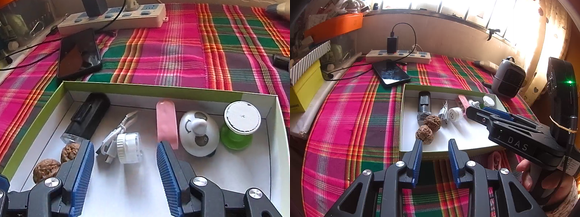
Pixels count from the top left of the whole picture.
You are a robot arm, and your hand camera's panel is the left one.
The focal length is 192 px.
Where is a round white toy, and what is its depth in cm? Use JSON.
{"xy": [198, 133], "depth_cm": 15.3}
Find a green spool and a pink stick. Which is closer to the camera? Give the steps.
Green spool: at (240, 127), depth ≈ 13.3 cm
Pink stick: at (167, 124), depth ≈ 16.5 cm
Comparison: 13.3 < 16.5
Closer: green spool
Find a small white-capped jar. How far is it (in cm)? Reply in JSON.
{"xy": [129, 148], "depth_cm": 15.7}
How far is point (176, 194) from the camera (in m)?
0.073
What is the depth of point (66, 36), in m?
0.399
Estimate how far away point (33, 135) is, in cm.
19.0
